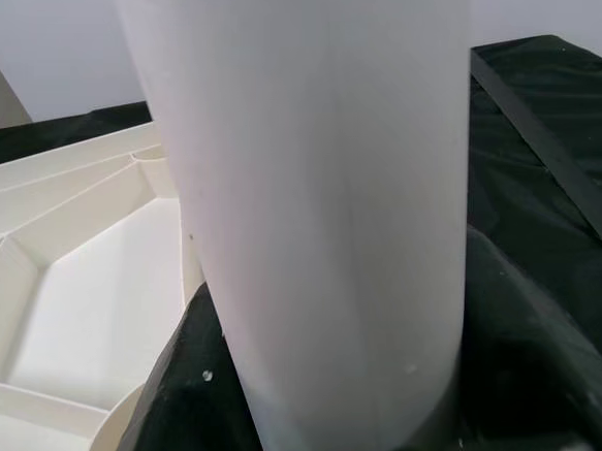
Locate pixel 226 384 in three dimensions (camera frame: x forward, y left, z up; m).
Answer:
(0.061, 0.011, -0.023)

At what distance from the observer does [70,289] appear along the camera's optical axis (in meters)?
0.24

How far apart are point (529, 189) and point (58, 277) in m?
0.32

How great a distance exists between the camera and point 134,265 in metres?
0.25

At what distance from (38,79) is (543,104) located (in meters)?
0.57

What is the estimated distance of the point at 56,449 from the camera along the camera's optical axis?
17.0cm

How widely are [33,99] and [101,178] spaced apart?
0.32m

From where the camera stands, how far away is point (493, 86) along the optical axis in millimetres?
420

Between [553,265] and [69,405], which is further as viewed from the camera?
[553,265]

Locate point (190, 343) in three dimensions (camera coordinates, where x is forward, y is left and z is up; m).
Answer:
(0.064, 0.017, -0.018)

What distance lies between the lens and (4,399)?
0.608ft

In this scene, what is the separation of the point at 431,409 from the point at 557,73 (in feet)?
1.50

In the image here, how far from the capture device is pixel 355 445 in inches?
2.36

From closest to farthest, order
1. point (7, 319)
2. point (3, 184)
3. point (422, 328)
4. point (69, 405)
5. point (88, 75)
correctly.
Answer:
1. point (422, 328)
2. point (69, 405)
3. point (7, 319)
4. point (3, 184)
5. point (88, 75)

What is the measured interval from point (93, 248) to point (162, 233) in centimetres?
4.5

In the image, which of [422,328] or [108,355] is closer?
[422,328]

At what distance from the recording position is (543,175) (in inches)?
12.13

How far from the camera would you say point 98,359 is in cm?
19.7

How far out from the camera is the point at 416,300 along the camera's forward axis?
2.19 inches

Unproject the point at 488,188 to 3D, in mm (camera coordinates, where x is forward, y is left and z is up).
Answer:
(298, -135, 27)

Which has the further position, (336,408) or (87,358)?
(87,358)

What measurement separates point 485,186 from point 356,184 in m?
0.28

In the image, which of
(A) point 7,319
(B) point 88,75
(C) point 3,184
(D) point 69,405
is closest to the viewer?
(D) point 69,405
